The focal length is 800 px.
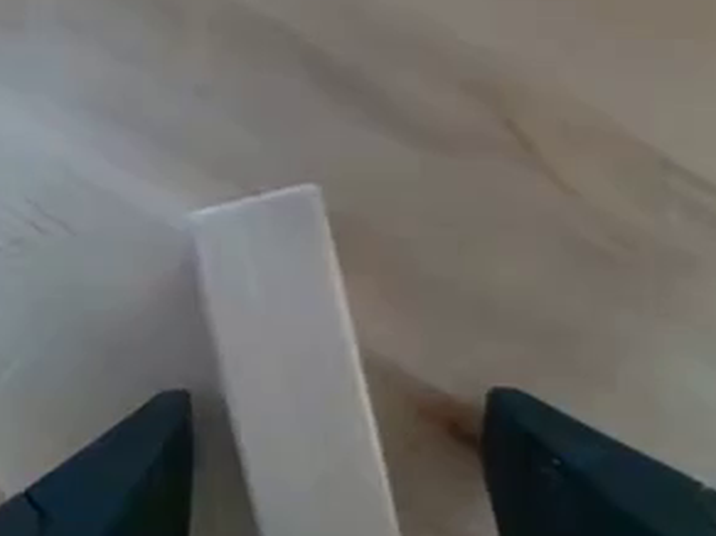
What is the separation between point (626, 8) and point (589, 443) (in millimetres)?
62

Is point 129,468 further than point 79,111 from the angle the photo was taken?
No

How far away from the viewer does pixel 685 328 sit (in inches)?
4.52

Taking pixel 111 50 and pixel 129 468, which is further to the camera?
pixel 111 50

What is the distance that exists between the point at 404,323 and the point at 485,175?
0.02 metres

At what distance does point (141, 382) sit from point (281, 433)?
0.084ft

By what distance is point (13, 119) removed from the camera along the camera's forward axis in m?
0.11

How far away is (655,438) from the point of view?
114 mm

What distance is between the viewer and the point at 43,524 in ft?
0.21

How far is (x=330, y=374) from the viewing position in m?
0.10

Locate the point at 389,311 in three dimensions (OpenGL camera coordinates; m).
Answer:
(0.004, -0.006, -0.111)

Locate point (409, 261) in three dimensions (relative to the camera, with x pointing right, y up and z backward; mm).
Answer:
(7, 1, -111)

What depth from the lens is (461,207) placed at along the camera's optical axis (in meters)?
0.11

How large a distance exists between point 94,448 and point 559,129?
0.245ft

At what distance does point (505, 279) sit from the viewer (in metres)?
0.11

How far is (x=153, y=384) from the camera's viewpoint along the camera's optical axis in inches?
4.24
